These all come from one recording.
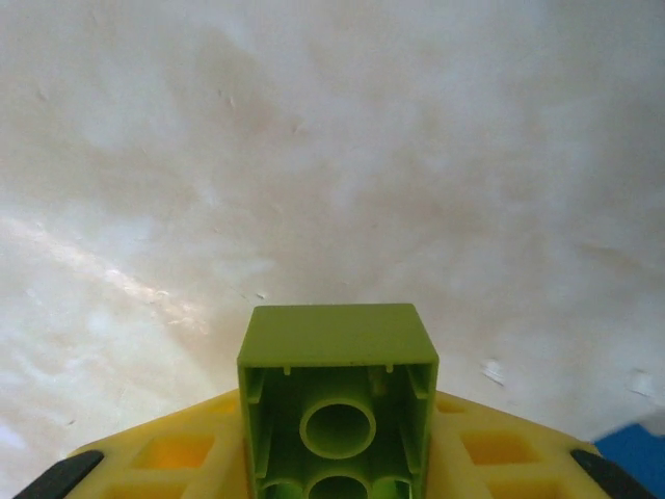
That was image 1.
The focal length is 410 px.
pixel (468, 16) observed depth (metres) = 0.094
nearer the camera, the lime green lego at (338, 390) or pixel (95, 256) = lime green lego at (338, 390)
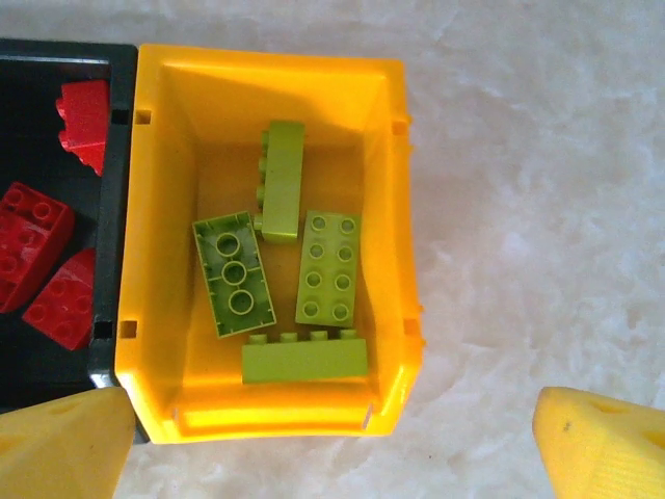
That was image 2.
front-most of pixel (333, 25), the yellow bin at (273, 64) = yellow bin at (273, 64)
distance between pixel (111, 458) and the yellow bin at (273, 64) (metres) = 0.162
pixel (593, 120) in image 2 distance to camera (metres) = 0.285
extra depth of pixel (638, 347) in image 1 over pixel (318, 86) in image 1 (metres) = 0.030
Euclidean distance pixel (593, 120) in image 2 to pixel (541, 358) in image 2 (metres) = 0.171
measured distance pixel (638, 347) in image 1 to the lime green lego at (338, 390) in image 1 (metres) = 0.108
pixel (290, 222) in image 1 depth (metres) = 0.104
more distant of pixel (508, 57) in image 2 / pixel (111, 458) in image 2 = pixel (508, 57) in image 2
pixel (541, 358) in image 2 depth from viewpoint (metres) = 0.255
